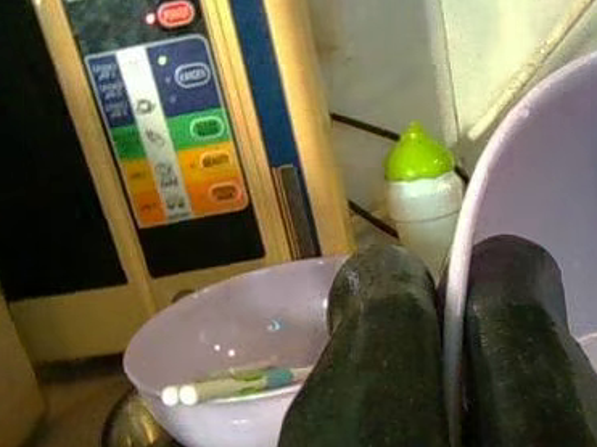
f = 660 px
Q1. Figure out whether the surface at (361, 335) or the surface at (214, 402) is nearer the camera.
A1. the surface at (361, 335)

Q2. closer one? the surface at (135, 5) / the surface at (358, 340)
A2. the surface at (358, 340)

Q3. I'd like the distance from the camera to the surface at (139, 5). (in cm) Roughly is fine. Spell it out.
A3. thirty-six centimetres

